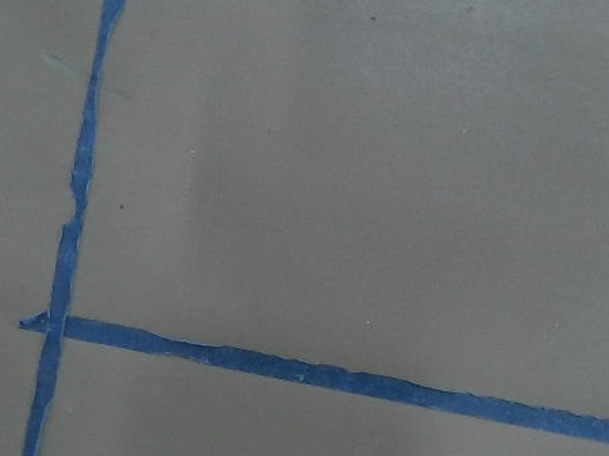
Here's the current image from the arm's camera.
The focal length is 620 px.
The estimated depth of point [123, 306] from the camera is 283 mm.
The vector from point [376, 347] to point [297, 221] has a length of 65 mm.
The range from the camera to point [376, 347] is 269 mm.
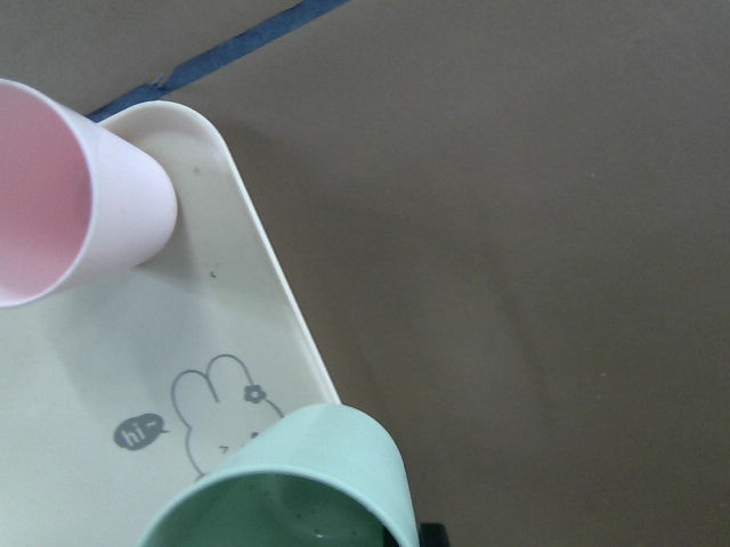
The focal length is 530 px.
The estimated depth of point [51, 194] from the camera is 245 mm.
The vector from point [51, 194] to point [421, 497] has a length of 227 mm.
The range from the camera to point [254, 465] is 148 mm.
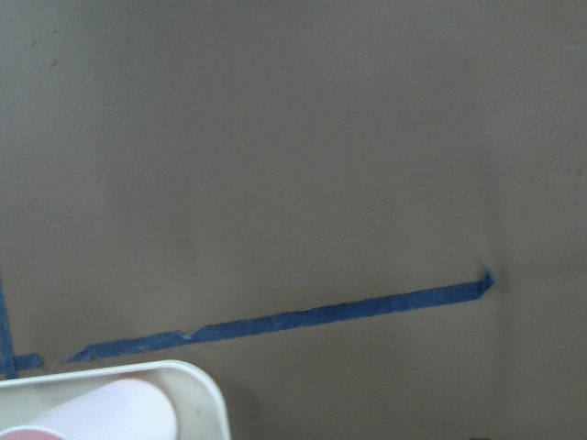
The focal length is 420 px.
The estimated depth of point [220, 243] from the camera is 259 mm.
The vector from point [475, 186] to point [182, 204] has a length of 172 mm.
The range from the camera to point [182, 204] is 262 mm.
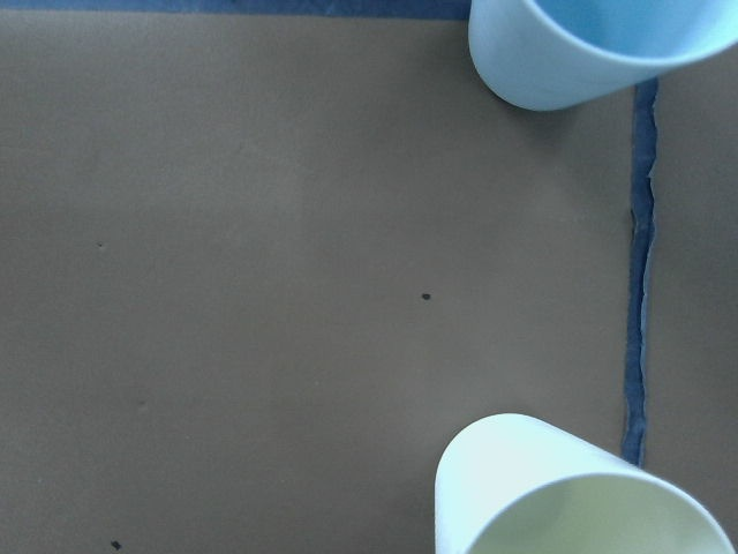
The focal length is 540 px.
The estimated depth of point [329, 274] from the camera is 205 mm.
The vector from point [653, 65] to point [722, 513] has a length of 180 mm.
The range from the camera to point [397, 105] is 203 mm.
